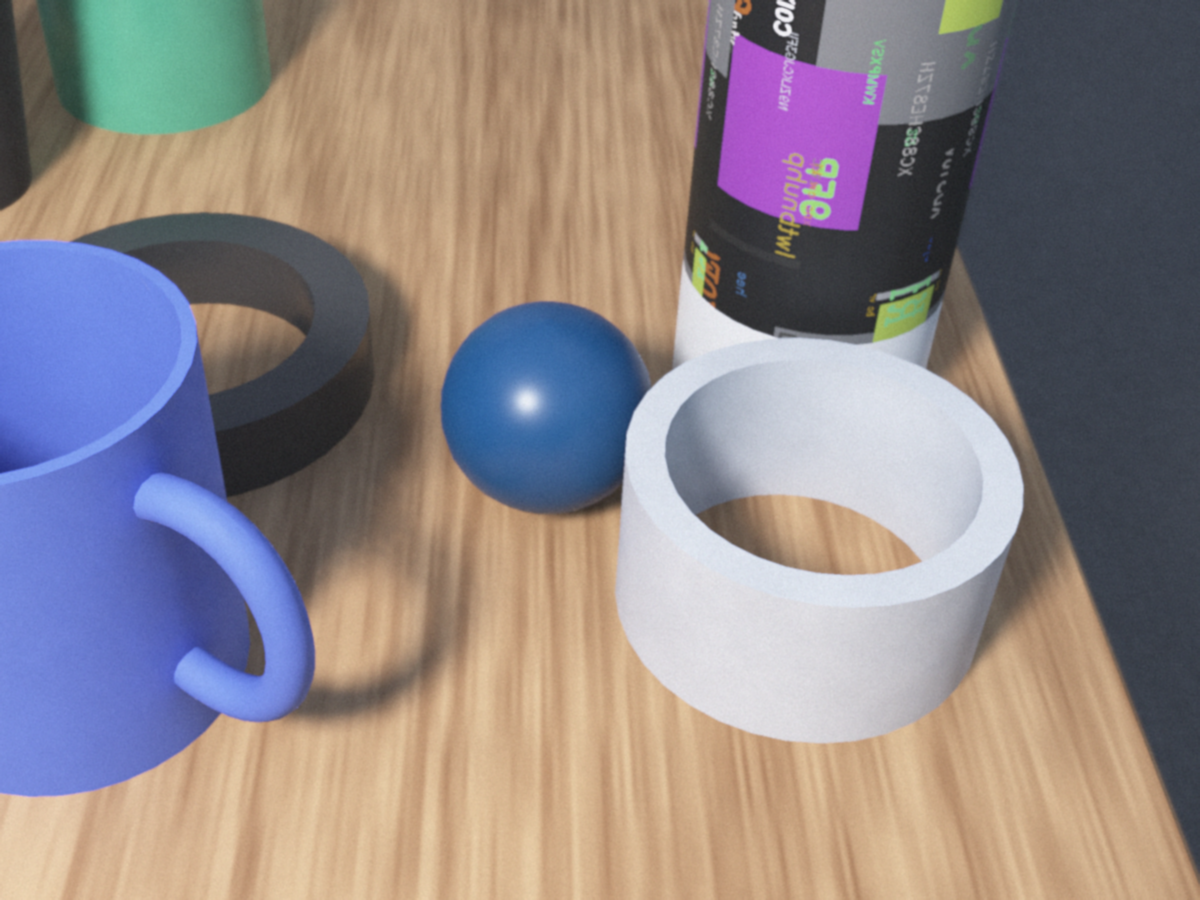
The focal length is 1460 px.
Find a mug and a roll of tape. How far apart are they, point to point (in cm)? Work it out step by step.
Mug: pixel (103, 543), depth ≈ 28.5 cm
Roll of tape: pixel (794, 622), depth ≈ 31.9 cm
Offset in the image plane ≈ 14.1 cm
Depth offset = 31.9 - 28.5 = 3.4 cm
Distance = sqrt(offset in the image plane^2 + depth offset^2) = sqrt(14.1^2 + 3.4^2) = 14.5 cm
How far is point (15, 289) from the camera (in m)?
0.325
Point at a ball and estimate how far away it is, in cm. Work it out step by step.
Pixel: (543, 406)
Opposite edges: (510, 507), (571, 304)
Apparent span = sqrt((571 - 510)^2 + (507 - 304)^2) = 212 px
Physical span ≈ 5.5 cm
Depth = focal length * physical span / apparent span = 1460 * 5.5 / 212 = 37.9 cm
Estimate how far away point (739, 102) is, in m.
0.362
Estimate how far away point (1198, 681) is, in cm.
116.7
